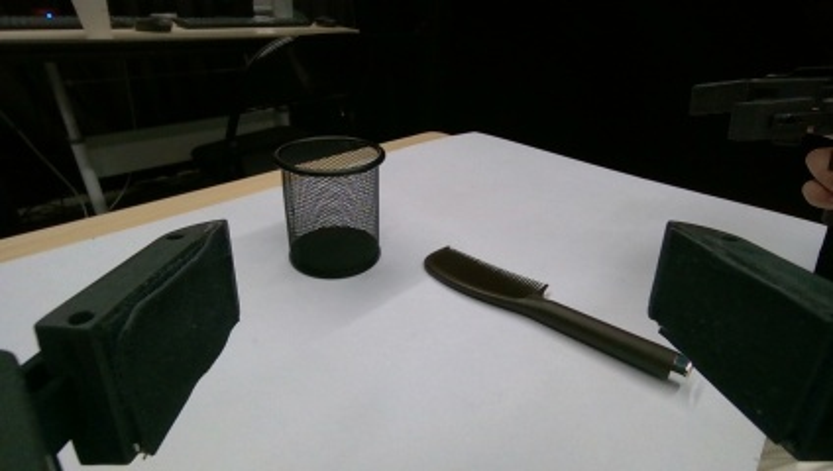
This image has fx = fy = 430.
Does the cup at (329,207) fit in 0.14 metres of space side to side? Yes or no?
Yes.
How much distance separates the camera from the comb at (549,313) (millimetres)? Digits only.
319
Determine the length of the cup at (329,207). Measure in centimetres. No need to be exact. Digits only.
13
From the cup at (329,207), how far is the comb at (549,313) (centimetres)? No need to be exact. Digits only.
19
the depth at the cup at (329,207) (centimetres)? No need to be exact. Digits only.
33
